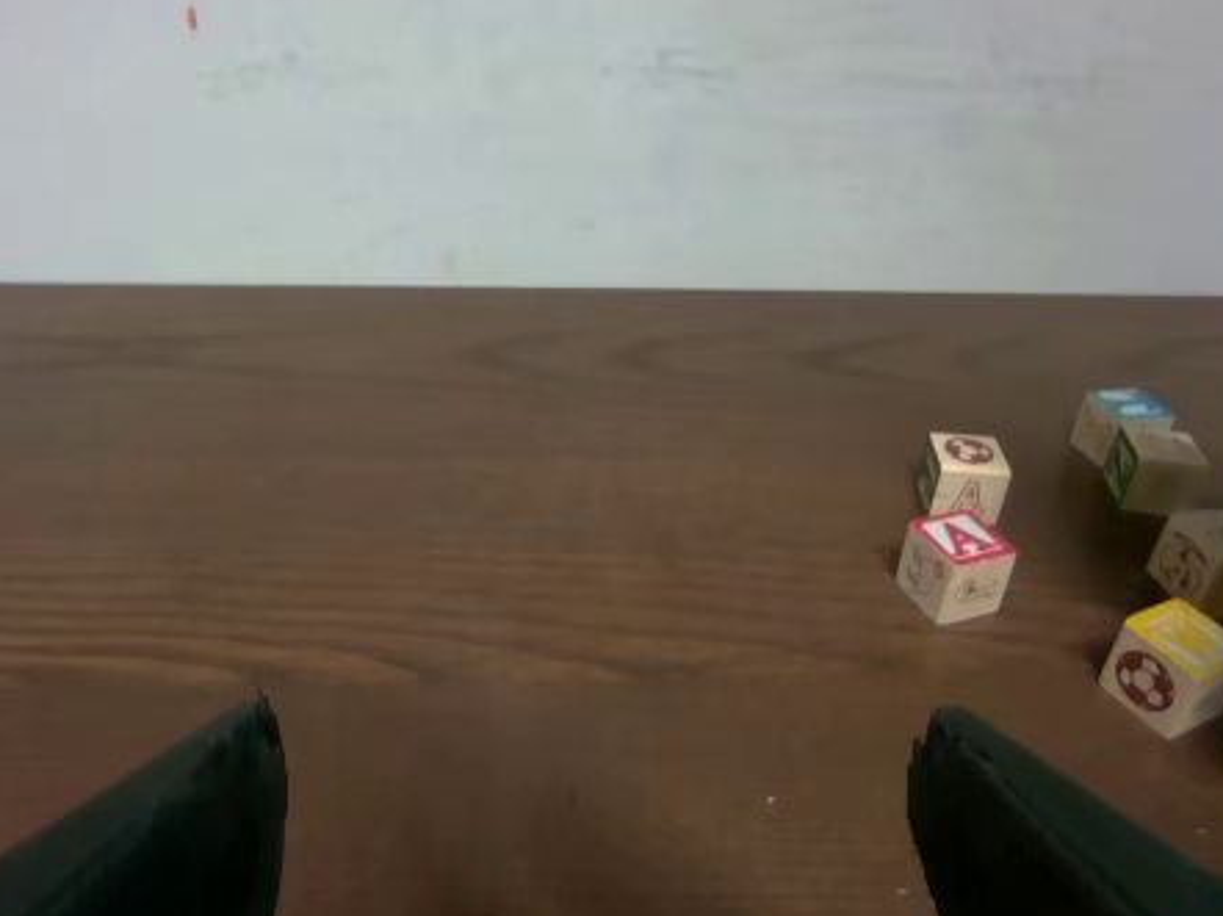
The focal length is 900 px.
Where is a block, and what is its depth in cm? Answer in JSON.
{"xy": [1177, 665], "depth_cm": 29.2}
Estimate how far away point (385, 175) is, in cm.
55.7
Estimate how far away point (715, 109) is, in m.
0.541
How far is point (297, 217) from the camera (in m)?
0.570
